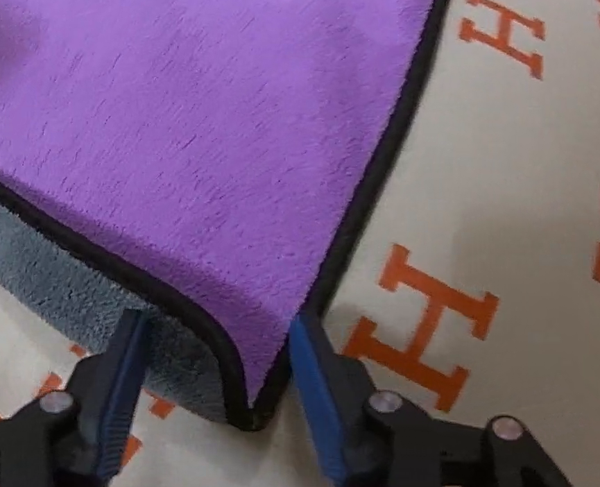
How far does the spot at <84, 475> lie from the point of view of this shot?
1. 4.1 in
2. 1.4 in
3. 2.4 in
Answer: 3
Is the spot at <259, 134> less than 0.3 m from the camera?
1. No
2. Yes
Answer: 2
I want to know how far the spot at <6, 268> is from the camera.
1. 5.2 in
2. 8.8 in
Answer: 1
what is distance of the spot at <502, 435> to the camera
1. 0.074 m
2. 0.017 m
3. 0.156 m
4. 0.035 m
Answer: 1
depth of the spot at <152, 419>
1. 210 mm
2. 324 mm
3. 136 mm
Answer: 3
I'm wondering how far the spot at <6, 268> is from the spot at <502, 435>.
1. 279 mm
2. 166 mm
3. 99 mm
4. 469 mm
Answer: 2
